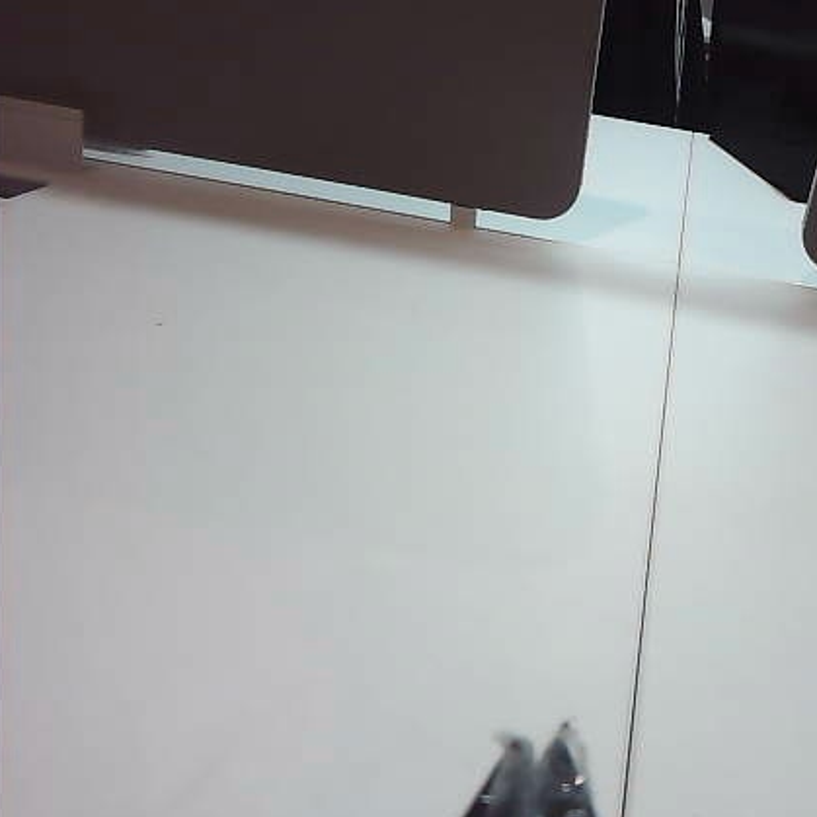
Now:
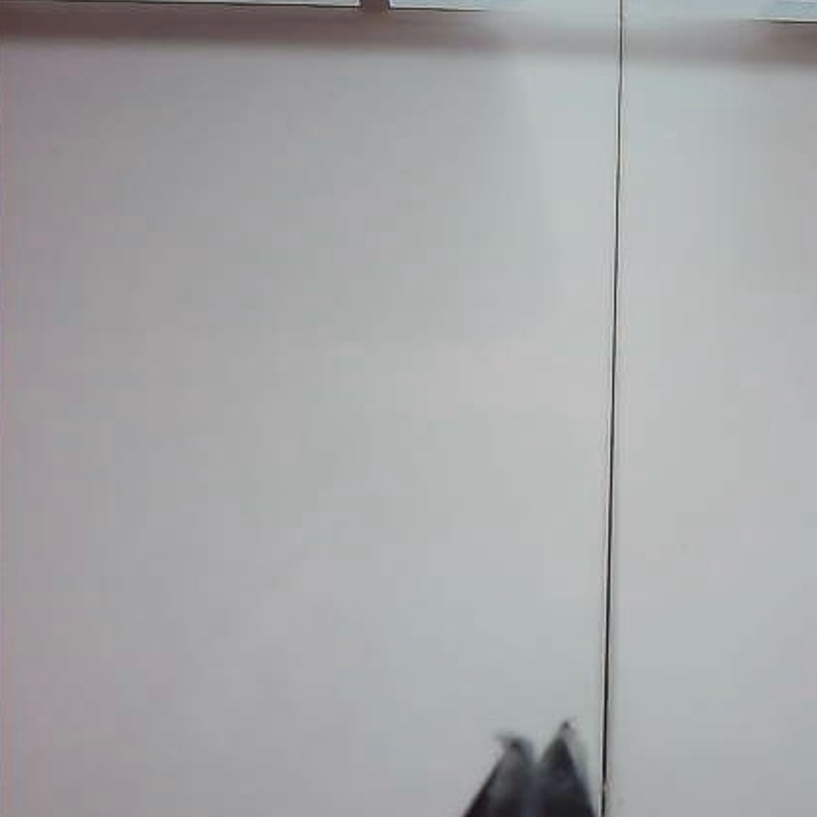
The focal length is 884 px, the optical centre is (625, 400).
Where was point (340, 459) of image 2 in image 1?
[378, 672]
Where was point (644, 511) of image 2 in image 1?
[658, 773]
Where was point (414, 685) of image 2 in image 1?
out of view
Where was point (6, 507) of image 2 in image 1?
[65, 675]
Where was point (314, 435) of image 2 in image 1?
[358, 644]
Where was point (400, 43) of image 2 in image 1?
[480, 263]
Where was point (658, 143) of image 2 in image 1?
[701, 392]
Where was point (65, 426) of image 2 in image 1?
[131, 599]
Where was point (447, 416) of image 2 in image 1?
[482, 642]
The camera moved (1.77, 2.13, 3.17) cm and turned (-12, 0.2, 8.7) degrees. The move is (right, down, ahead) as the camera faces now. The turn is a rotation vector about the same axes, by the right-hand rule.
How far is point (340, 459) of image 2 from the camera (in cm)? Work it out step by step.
Match in image 1: (378, 672)
Lens distortion: small
With the camera's turn undone = (378, 672) rotated by (12, -0.2, -8.7) degrees = (414, 512)
Disparity in x = 414 - 340 = 74 px
Pixels from centre = 414 - 625 = -211 px
Depth = (focal length · move right - pixels from centre · move ahead) / disparity = (884 · 1.77 - (-211) · 3.17) / 74 = (1564.68 - (-668.87)) / 74 = 2233.55 / 74 = 30.2 cm
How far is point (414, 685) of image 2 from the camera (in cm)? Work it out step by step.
Match in image 1: out of view, so can't triangulate
Depth ≈ 23.0 cm
